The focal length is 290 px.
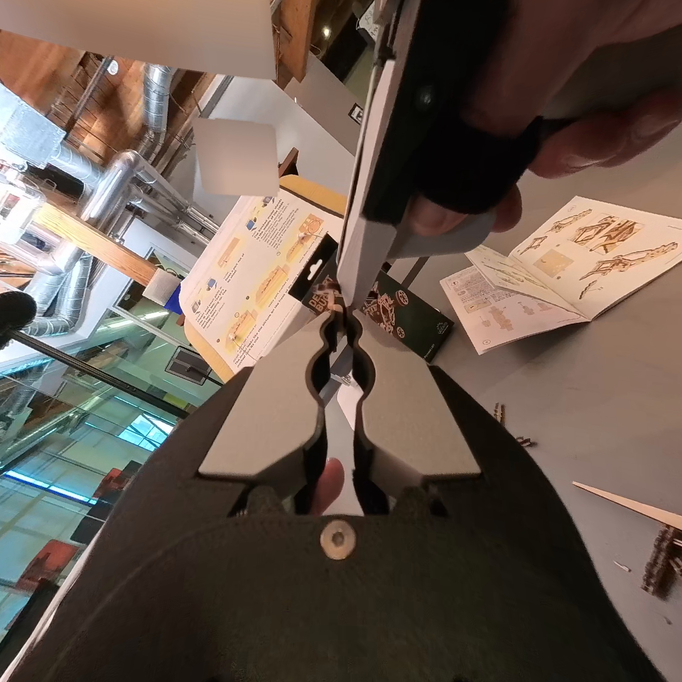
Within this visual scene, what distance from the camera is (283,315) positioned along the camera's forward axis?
16.69 inches

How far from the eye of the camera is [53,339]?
3.249 meters

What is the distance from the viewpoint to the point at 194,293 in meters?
0.529

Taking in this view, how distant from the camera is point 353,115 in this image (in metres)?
2.695

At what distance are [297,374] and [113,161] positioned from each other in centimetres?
348.5

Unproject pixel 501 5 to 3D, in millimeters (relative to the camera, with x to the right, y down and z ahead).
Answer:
(35, -73, 62)

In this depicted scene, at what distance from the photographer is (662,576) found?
13.5cm

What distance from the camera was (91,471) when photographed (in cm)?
481.8

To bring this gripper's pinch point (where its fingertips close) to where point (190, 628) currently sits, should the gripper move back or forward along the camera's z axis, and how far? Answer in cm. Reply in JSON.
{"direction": "back", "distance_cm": 11.2}

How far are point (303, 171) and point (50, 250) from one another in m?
3.273

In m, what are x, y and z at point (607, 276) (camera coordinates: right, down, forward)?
(0.222, -0.053, 0.238)

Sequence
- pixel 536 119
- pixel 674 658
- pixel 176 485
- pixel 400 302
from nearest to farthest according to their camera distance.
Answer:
1. pixel 176 485
2. pixel 536 119
3. pixel 674 658
4. pixel 400 302

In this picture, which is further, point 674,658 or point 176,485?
point 674,658

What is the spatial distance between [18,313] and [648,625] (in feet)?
7.607

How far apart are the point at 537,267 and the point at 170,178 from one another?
5.088 meters

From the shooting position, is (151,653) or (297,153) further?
(297,153)

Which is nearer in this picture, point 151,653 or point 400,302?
point 151,653

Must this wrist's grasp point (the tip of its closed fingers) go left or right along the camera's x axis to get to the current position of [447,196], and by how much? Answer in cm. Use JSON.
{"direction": "right", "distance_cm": 3.5}

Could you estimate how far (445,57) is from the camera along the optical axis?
65 mm

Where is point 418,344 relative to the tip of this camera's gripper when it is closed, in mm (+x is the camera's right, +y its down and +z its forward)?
(101, 20, 221)

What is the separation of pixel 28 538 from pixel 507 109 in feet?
20.716

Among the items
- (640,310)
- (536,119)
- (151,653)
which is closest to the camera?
(151,653)

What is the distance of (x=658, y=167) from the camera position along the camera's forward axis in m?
0.259

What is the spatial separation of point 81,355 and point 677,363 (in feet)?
18.341

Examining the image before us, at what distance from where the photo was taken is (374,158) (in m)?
0.087

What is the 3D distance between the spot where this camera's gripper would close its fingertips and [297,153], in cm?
179.6

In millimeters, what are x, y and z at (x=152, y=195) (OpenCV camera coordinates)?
(-2232, -1727, 3389)
